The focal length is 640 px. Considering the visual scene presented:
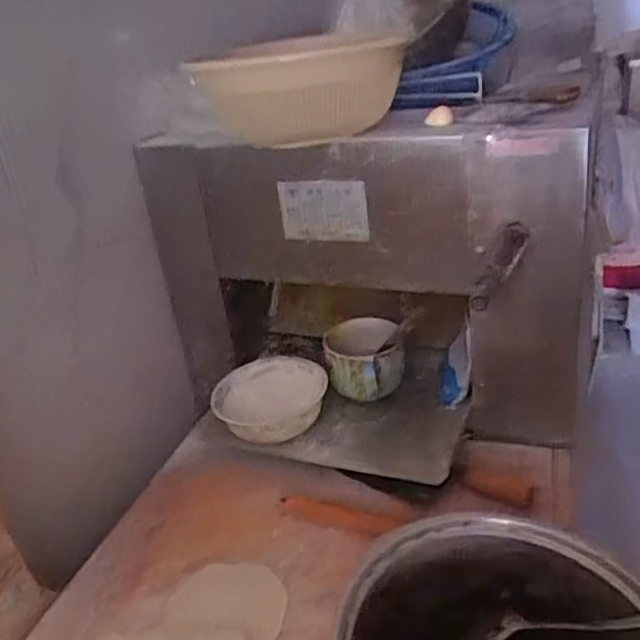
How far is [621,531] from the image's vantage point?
198.2 centimetres

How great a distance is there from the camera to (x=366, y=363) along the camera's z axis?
916mm

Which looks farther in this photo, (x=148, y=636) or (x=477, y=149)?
(x=477, y=149)

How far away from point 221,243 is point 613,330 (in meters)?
2.055

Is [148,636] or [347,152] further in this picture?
[347,152]

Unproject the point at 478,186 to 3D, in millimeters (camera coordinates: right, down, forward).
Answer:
(191, -162, 767)

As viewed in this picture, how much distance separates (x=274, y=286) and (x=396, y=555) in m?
0.544

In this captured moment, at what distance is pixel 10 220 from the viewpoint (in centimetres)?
85.7

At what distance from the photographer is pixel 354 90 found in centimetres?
80.4

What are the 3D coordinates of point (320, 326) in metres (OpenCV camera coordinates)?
(0.001, 0.011, 1.123)

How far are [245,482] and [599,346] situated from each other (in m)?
2.067

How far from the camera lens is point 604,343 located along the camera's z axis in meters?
2.577

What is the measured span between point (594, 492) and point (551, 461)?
1384 mm

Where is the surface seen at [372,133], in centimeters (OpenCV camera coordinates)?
(6.8, -24.2, 82.5)

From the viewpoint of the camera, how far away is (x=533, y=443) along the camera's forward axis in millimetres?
920

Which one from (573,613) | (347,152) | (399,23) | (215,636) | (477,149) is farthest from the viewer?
(399,23)

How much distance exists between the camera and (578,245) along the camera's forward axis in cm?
73.5

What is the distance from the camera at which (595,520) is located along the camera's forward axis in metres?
2.006

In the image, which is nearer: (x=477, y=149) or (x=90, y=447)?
(x=477, y=149)

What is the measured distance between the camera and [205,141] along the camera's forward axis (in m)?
1.022

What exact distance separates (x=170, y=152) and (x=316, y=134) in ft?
0.730

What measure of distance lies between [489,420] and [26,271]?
69.6 centimetres

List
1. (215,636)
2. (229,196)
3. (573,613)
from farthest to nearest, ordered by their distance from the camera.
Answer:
(229,196) → (215,636) → (573,613)
